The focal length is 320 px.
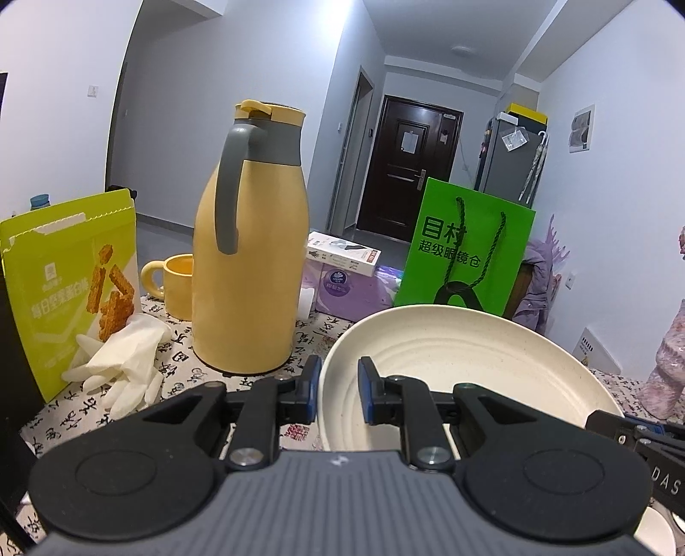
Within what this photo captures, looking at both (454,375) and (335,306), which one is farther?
(335,306)

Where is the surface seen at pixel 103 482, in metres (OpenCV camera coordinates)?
(-0.044, 0.037, 0.038)

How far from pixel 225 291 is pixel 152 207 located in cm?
355.2

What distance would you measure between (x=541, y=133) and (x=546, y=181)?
53.7 centimetres

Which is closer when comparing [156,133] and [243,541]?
[243,541]

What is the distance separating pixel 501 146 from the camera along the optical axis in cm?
247.4

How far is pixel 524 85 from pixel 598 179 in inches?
82.94

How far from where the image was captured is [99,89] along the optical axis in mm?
1507

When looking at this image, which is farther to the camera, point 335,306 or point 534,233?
point 534,233

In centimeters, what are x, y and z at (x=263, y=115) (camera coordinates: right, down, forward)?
(-7.7, -17.0, 28.4)

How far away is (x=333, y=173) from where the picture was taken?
10.630ft

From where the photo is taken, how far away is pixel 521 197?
256.0cm

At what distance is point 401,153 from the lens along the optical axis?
14.341ft

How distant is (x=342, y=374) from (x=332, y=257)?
358mm

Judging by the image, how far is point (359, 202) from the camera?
4.65 m

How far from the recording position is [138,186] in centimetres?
307.8

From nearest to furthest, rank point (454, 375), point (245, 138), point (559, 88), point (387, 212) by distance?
point (454, 375)
point (245, 138)
point (559, 88)
point (387, 212)

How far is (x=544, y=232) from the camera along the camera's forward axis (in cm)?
212.4

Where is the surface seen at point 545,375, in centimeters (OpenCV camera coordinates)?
(14.4, 6.4, 18.5)

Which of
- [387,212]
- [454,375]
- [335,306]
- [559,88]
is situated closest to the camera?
[454,375]

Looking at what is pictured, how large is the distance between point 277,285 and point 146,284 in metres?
0.28

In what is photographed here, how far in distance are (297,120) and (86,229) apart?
264 millimetres

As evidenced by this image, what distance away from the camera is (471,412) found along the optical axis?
7.6 cm
